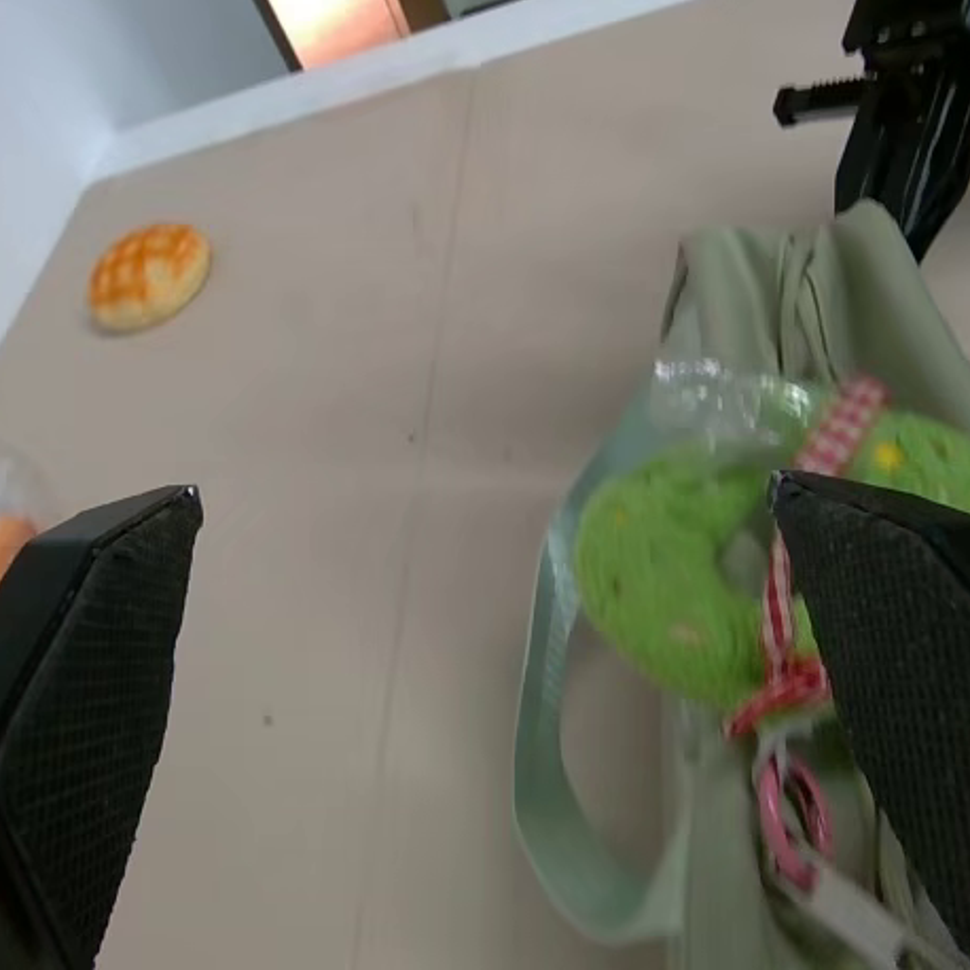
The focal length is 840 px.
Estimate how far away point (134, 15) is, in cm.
86.6
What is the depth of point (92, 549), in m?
0.076
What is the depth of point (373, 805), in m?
0.328
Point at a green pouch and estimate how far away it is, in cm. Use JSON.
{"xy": [824, 303], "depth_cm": 23.4}
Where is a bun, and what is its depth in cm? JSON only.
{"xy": [151, 272], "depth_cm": 57.7}
